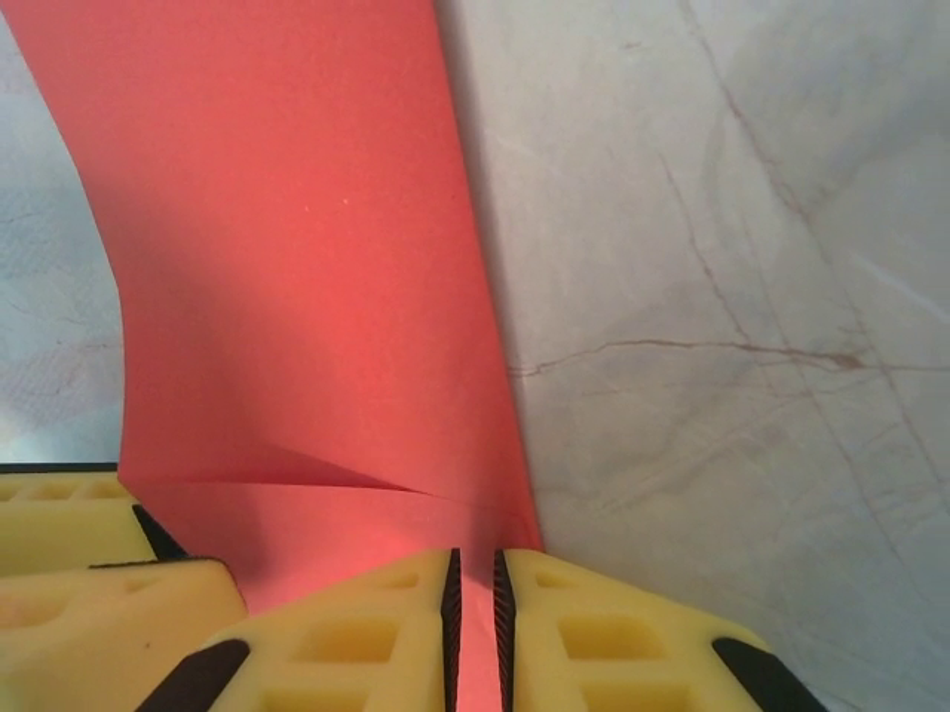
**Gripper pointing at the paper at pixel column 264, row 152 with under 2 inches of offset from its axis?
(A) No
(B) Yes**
A

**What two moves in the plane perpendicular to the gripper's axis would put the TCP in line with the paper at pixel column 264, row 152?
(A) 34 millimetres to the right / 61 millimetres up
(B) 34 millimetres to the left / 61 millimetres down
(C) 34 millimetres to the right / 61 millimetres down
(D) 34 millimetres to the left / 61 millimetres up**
D

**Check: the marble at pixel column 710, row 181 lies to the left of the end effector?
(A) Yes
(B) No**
B

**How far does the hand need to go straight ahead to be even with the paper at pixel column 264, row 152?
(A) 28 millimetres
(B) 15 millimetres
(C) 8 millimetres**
A

